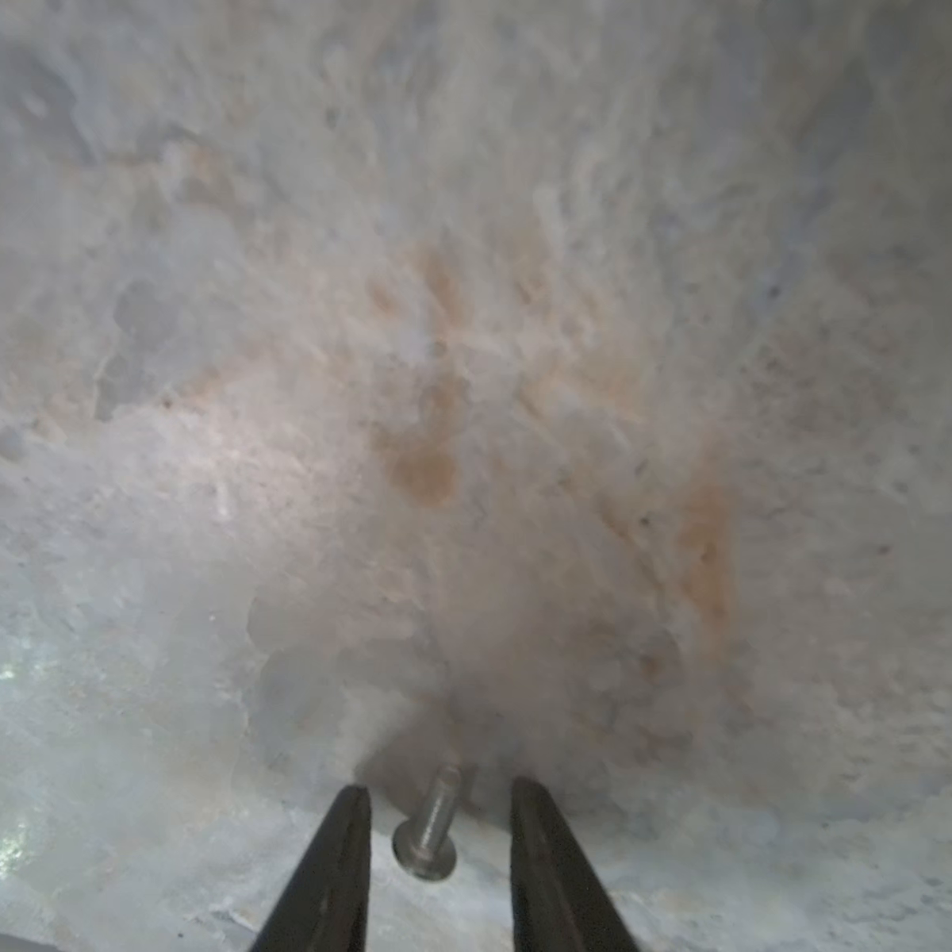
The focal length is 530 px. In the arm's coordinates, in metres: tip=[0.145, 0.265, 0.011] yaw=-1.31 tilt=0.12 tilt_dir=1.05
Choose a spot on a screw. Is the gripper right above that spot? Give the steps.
Screw: pixel (423, 844)
Spot straight below the gripper: (443, 808)
Offset right in the picture: about -0.003 m
Offset up in the picture: about -0.004 m
Picture right, in the arm's axes = (cos(yaw), sin(yaw)) = (cos(-1.31), sin(-1.31)) = (0.258, -0.966)
Picture up, in the arm's axes = (-sin(yaw), cos(yaw)) = (0.966, 0.258)
Move = offset right * picture right + offset up * picture up = -0.003 * (0.258, -0.966) + (-0.004) * (0.966, 0.258) = (-0.005, 0.002) m
New position = tip + move = (0.145, 0.265) + (-0.005, 0.002) = (0.140, 0.267) m
Distance to move = sqrt((-0.005)^2 + 0.002^2) = 0.005 m
Lined up (within 0.02 m)? 0.005 < 0.02, so yes
